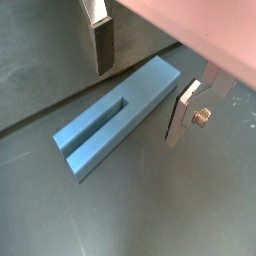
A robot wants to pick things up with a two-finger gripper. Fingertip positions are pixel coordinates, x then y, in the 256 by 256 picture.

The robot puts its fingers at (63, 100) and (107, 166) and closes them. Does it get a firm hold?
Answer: No

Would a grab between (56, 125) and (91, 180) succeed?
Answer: No

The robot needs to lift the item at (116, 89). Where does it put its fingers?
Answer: [[101, 91], [120, 169]]

